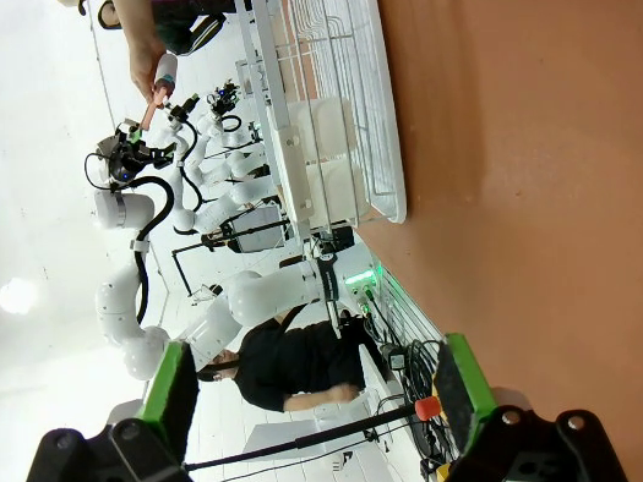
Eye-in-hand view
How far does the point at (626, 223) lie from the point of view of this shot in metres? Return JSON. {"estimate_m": 0.206}
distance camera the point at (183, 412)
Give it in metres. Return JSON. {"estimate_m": 0.136}
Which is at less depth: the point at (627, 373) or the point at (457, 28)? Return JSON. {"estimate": "point at (627, 373)"}
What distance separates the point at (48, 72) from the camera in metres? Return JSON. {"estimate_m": 3.261}
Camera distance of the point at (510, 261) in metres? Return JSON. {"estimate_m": 0.349}
